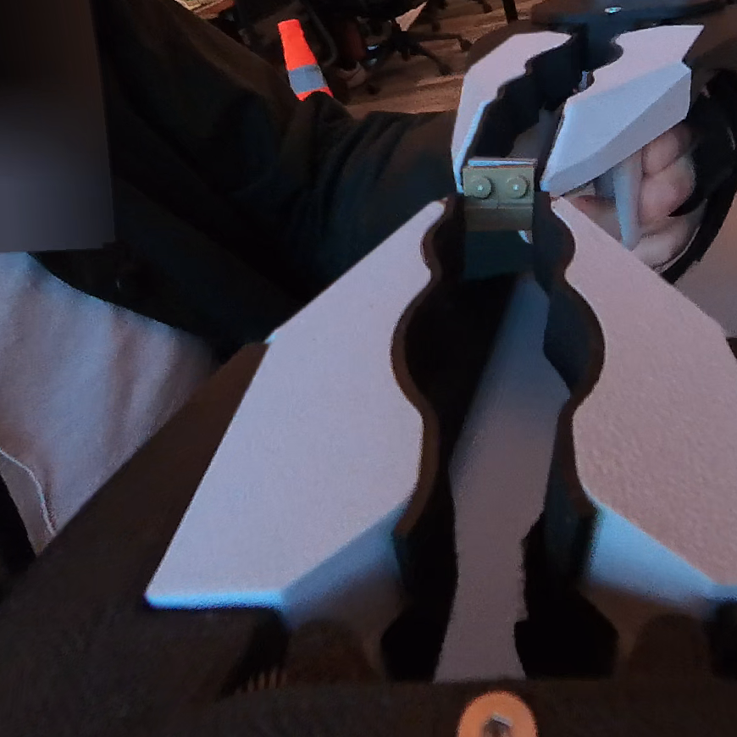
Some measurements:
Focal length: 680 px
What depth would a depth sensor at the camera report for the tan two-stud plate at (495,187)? 14.4 centimetres
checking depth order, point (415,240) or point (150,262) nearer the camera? point (415,240)
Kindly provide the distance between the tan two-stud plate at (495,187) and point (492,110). 3.2 centimetres
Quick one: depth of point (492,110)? 16.3 centimetres
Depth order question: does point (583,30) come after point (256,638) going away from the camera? yes
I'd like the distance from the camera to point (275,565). 7.3 centimetres
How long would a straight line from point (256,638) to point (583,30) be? 22.0 centimetres
